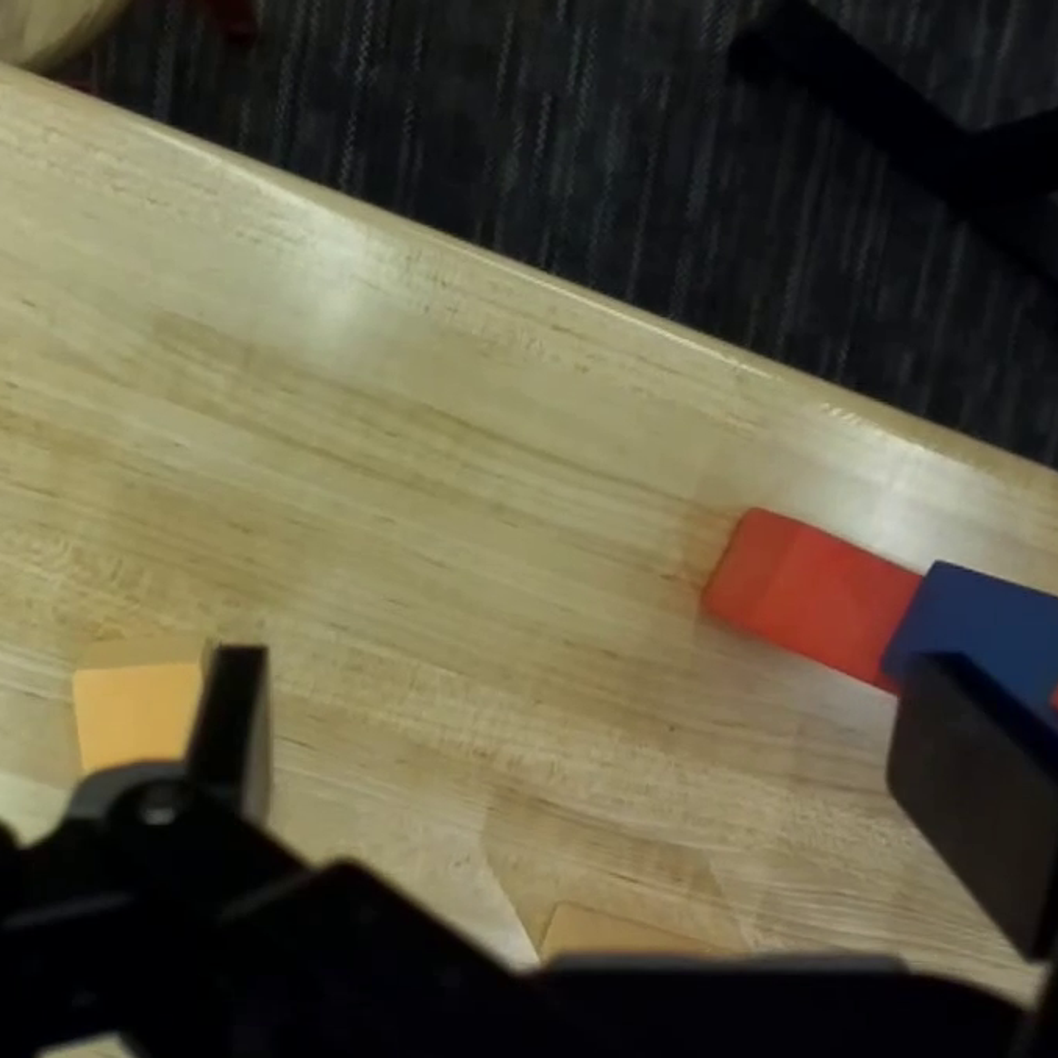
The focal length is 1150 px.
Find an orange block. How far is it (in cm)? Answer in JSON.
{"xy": [799, 588], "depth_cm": 34.6}
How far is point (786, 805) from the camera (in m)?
0.402
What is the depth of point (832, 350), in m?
1.358
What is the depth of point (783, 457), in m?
0.376
